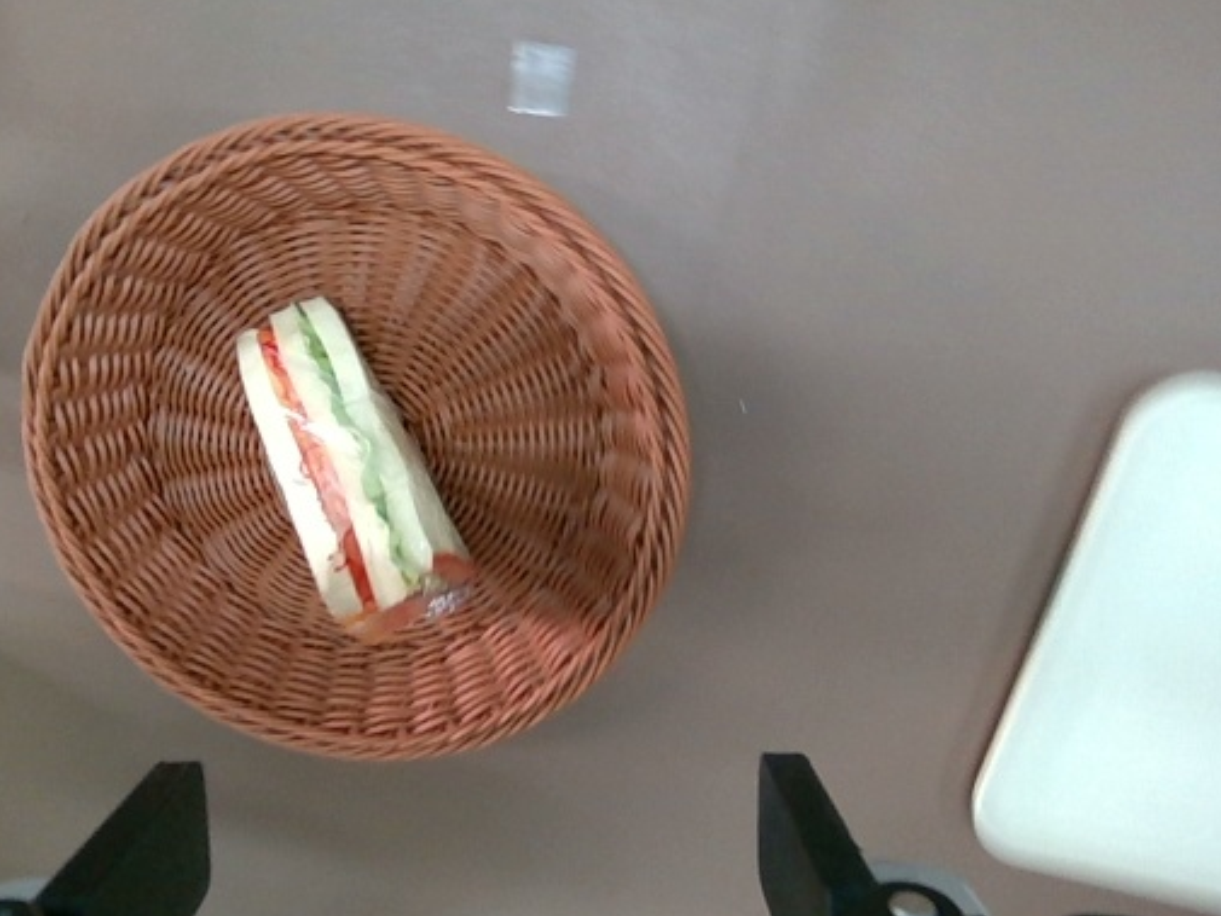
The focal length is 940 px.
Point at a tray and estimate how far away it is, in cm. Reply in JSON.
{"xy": [1169, 658], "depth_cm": 47.1}
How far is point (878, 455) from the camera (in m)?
0.458
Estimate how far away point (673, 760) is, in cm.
50.7
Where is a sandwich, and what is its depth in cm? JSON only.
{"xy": [349, 467], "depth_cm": 37.4}
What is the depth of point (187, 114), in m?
0.436
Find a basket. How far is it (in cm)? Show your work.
Pixel: (107, 317)
Edges: (80, 230), (625, 639)
Span in pixels = √((625 − 80)² + (639 − 230)²) = 681 px
Physical span ≈ 29.6 cm
Distance = focal length × physical span ÷ span in pixels = 940 × 29.6 ÷ 681 = 40.9 cm
